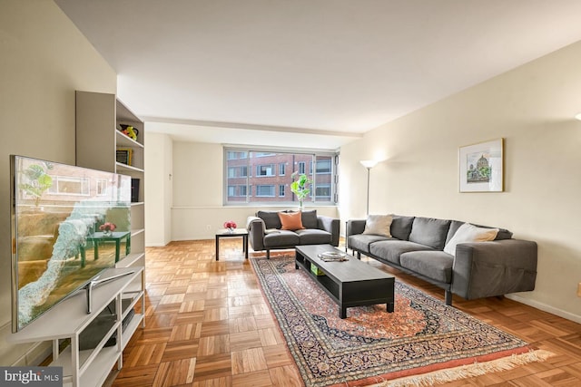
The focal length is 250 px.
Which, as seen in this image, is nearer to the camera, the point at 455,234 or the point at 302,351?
the point at 302,351

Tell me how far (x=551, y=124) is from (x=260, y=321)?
3.19 metres

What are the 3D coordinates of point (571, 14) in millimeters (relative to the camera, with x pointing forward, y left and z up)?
(1813, -2007, 1284)

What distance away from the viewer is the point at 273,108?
3867 millimetres

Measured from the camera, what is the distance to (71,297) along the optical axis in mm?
1433

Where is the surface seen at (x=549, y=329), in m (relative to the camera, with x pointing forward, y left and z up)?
(2.05, -2.09, -1.10)

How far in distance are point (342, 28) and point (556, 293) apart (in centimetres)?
300

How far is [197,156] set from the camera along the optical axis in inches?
232

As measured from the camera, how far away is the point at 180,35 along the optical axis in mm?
2109

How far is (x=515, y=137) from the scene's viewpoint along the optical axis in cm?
263

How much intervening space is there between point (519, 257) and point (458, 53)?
1.99m

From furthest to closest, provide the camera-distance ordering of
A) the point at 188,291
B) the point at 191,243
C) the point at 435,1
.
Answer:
the point at 191,243, the point at 188,291, the point at 435,1

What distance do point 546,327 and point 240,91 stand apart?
3.84 metres

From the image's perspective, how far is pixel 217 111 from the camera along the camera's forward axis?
399 cm

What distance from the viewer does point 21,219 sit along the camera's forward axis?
3.30 ft

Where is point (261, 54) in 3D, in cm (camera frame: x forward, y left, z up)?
(241, 27, 132)

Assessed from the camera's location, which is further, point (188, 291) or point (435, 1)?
point (188, 291)

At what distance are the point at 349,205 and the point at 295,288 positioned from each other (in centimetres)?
349

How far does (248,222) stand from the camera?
181 inches

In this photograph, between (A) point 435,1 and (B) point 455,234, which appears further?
(B) point 455,234

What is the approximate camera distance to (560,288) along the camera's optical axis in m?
2.28

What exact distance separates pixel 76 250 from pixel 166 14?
5.61 ft

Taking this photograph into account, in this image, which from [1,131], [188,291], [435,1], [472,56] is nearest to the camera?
[1,131]
